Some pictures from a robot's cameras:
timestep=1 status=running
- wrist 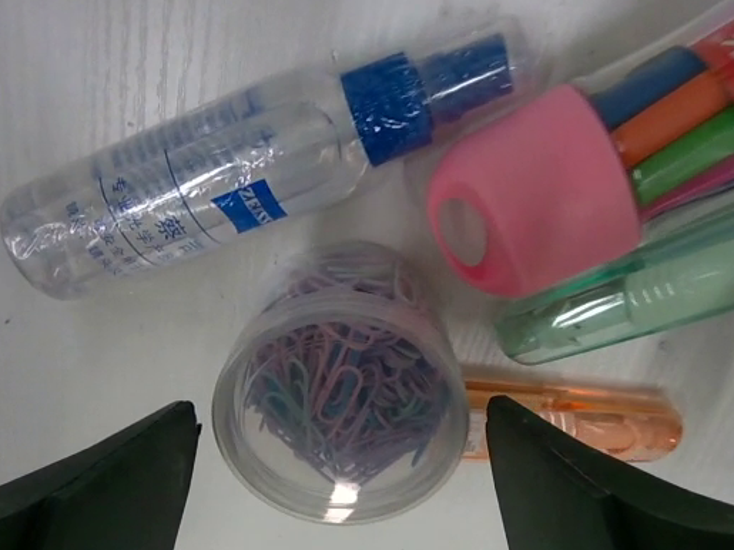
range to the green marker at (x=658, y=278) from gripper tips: 0.094 m.
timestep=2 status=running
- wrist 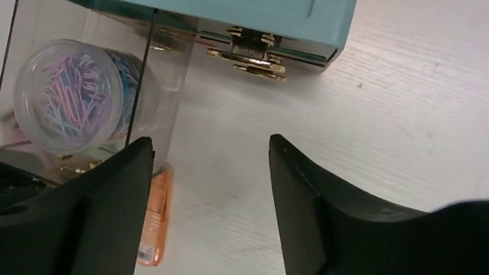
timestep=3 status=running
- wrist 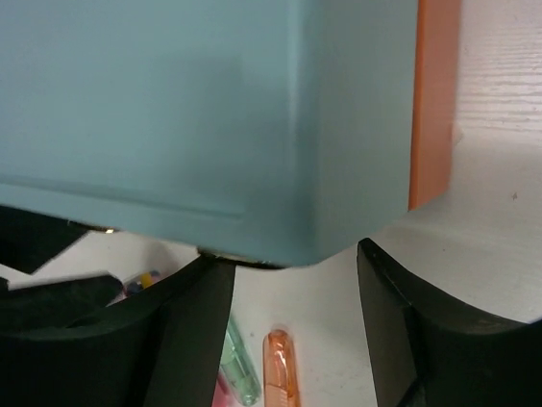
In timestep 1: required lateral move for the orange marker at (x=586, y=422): Right.
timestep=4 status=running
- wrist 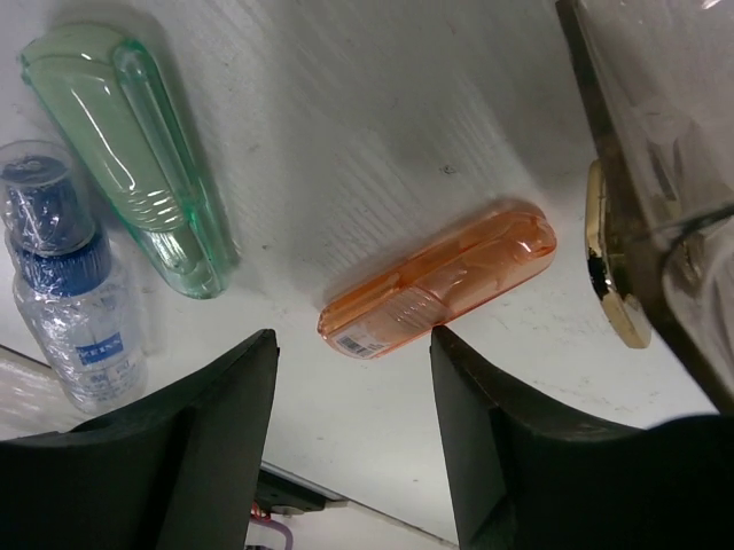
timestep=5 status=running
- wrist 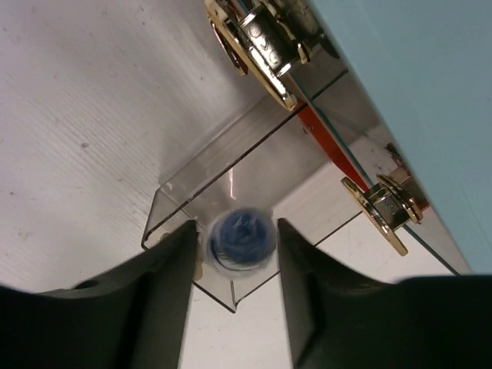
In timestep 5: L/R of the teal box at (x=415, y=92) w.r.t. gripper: Right.
